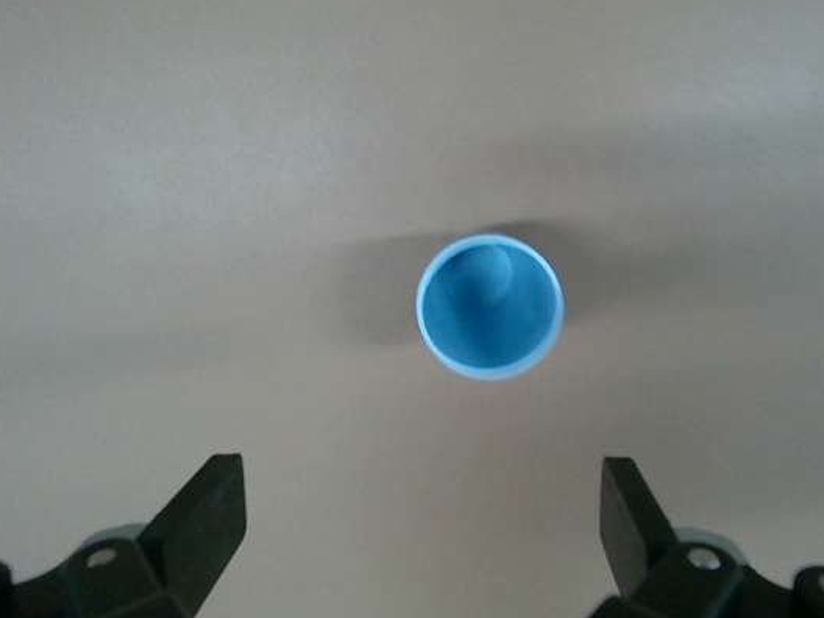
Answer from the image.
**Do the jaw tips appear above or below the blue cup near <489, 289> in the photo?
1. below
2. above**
1

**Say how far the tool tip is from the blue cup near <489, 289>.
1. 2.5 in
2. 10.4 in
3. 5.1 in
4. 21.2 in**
2

